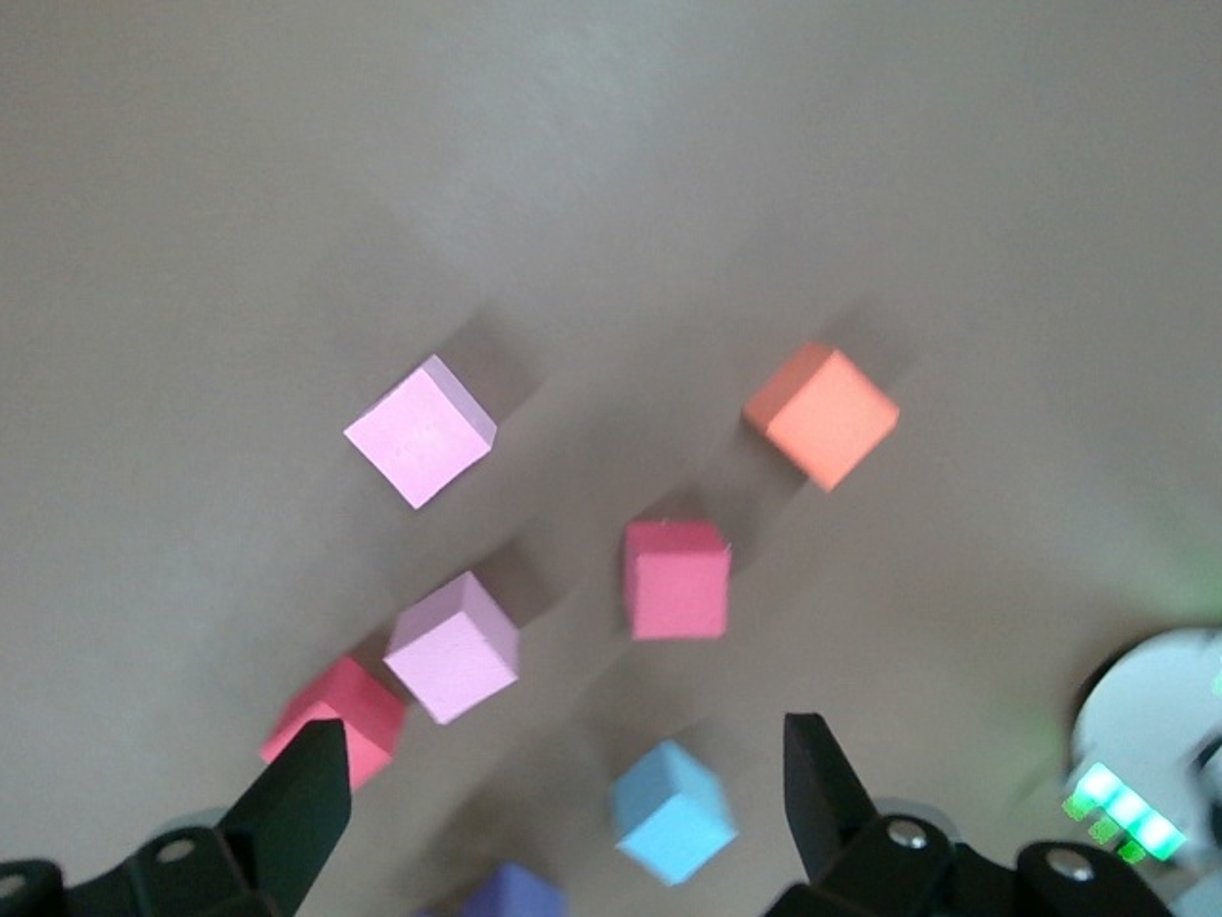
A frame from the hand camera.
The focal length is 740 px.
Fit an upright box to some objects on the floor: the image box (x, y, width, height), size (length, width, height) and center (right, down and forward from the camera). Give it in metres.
orange cube: [745, 344, 154, 147], [0.067, 0.066, 0.059], [0.130, -0.032, 0.477] m
pink cube: [386, 571, 133, 153], [0.067, 0.067, 0.062], [-0.103, 0.119, 0.496] m
pink cube: [624, 522, 107, 118], [0.064, 0.064, 0.061], [0.040, 0.077, 0.499] m
blue cube: [613, 739, 124, 147], [0.069, 0.068, 0.063], [0.044, 0.257, 0.550] m

